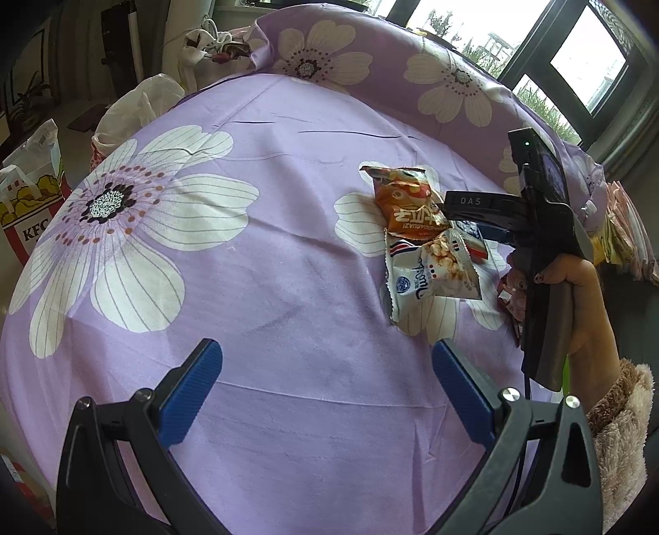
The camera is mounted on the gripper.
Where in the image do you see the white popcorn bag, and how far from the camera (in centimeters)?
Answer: (428, 271), 17 cm
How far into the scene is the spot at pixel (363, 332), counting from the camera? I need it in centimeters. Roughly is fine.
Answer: Looks like 17 cm.
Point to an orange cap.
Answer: I'd need a view that shows the orange cap, and this one doesn't.
